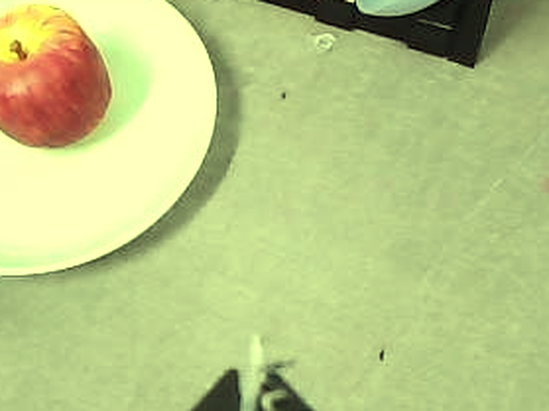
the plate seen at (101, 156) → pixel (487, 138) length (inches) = 8.5
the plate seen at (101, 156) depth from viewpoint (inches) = 19.7
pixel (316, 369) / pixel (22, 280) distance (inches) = 6.5
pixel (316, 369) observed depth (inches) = 17.5
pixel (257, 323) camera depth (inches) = 18.0
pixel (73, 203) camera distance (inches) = 19.2
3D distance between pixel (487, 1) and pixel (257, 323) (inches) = 8.2
